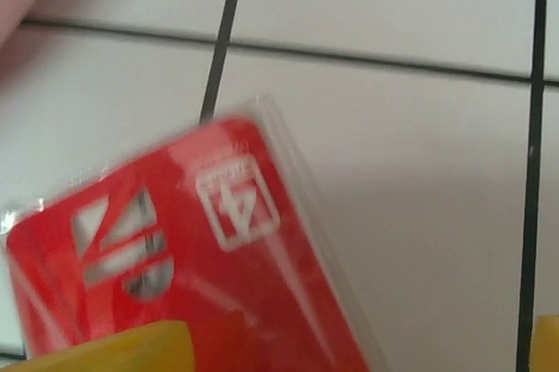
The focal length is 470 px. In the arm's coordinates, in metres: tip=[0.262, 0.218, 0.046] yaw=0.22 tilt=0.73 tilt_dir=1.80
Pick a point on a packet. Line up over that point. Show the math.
Packet: at (197, 284)
Going straight down, the gripper lands at: (363, 331)
Error right in the image ≈ -0.044 m
Error up in the image ≈ 0.013 m
Image right, in the arm's axes = (cos(yaw), sin(yaw)) = (cos(0.22), sin(0.22)) = (0.976, 0.218)
Image up, in the arm's axes = (-sin(yaw), cos(yaw)) = (-0.218, 0.976)
Move = error right × image right + error up × image up = -0.044 × (0.976, 0.218) + 0.013 × (-0.218, 0.976) = (-0.046, 0.003) m
New position = tip + move = (0.262, 0.218) + (-0.046, 0.003) = (0.216, 0.221) m
Length of the move = √((-0.046)² + 0.003²) = 0.046 m
Lined up to begin with (within 0.02 m)? 0.046 ≥ 0.02, so no
